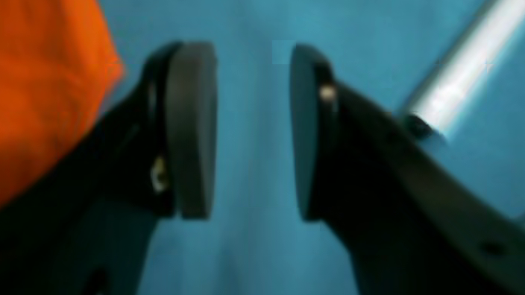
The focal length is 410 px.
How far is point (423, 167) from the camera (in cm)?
7.0
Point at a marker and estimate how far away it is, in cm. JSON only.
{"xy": [445, 94], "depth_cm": 22.1}
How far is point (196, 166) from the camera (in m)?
0.089
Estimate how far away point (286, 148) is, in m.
0.220
